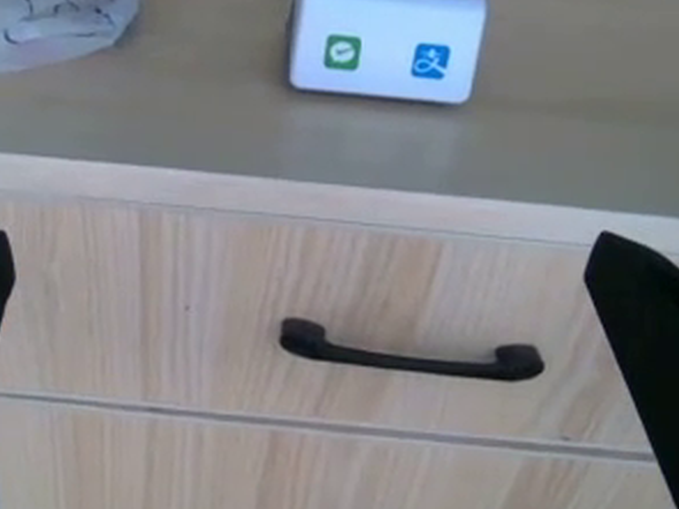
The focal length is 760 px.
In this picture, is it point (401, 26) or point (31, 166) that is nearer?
point (31, 166)

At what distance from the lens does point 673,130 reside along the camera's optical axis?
430 millimetres

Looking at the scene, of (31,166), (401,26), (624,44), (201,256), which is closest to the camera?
(31,166)

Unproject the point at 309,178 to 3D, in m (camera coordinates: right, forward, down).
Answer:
(-0.013, 0.319, -0.031)

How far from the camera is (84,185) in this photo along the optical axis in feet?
1.006

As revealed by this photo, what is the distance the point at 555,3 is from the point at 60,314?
45.3 cm

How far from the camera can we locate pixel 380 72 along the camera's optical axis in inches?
15.33

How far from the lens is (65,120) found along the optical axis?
1.086 feet

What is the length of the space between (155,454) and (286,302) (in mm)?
135

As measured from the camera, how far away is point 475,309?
36.8 cm

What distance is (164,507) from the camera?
0.444 meters

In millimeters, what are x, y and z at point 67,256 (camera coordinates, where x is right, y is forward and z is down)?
(-125, 335, 1)

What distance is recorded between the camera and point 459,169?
34.7cm

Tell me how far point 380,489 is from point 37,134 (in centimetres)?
27.6

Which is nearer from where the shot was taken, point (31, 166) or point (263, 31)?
point (31, 166)

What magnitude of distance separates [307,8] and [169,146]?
10.4cm

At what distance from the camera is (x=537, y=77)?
0.469 meters

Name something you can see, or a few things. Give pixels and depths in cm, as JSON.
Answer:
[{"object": "wooden drawers", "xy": [203, 318], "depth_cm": 36.1}]
